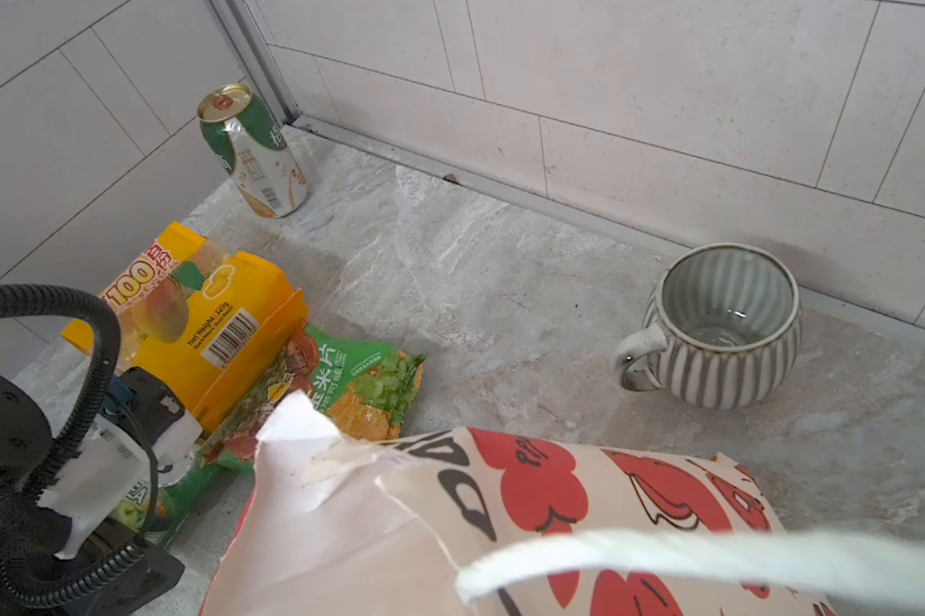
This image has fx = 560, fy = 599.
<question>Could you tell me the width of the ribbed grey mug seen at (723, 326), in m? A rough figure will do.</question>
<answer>0.10 meters</answer>
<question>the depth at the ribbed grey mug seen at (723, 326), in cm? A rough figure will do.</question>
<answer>42 centimeters</answer>
